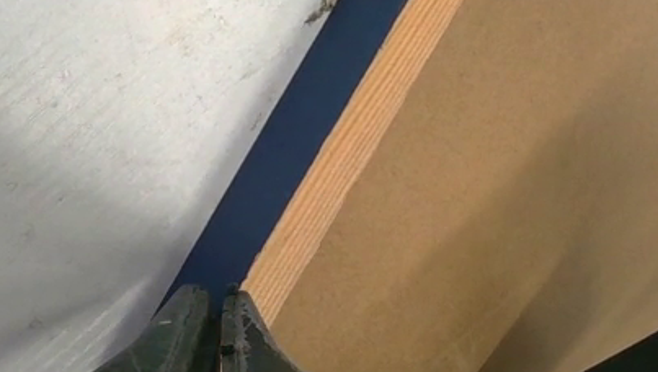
Find the distance between pixel <409, 239> and the camera. Use millimeters. Digits only. Answer: 201
What's the distance to pixel <294, 327> from the camera position? Use millimeters. Digits only. Answer: 180
Estimate the camera's range to pixel <374, 82>. Use millimeters. Digits only. Answer: 166
please estimate depth for pixel <649, 343>
Use millimeters. Digits only. Answer: 224
For the log: distance between pixel <374, 82> and pixel <560, 88>? Use millimeters. Digits only. Answer: 89
How far would I have to move to get from pixel <409, 239> to pixel <33, 364> in a straight line? Use millimeters. Digits only. Answer: 106
Checking: how far is pixel <275, 219> from my camera right now? Use millimeters. Digits only. Answer: 157
Let me check the distance from pixel <275, 219> to pixel <294, 327>. Use millimeters. Digits only. Answer: 37
